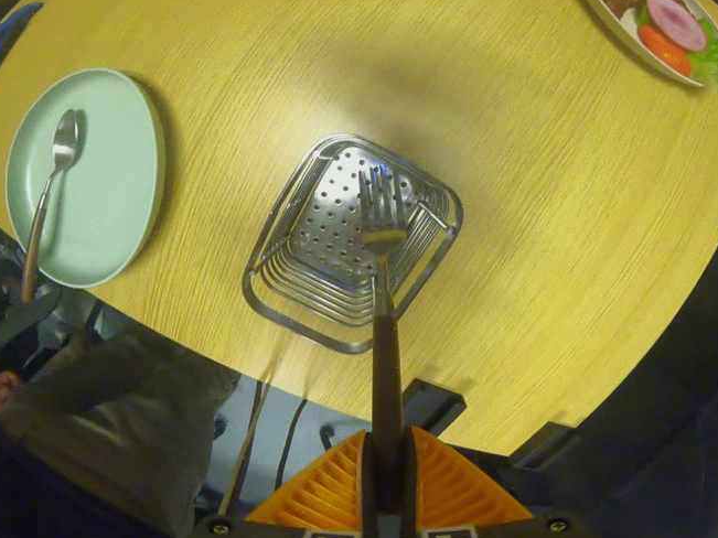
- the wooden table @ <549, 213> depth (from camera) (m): 0.244
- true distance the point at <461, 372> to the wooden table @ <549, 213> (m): 0.168
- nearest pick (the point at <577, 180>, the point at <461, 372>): point at <577, 180>
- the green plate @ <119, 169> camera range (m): 0.238
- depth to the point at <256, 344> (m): 0.291
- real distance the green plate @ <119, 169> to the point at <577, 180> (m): 0.362
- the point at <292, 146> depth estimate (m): 0.237
